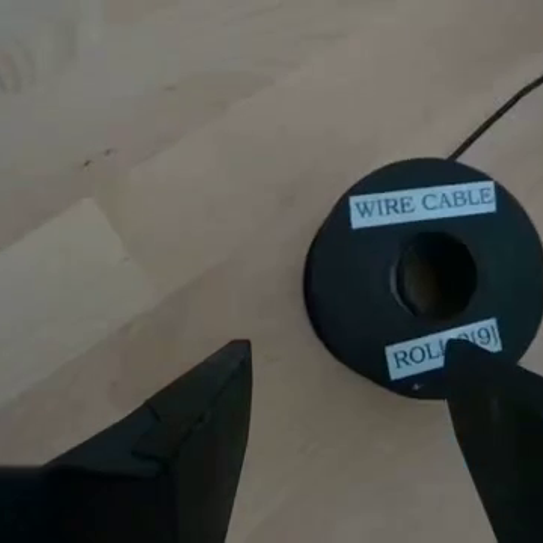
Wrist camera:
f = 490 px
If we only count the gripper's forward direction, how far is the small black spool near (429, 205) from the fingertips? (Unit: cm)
3.8

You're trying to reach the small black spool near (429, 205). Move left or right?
right

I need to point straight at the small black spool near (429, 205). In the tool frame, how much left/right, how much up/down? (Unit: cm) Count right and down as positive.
2.5, -2.7

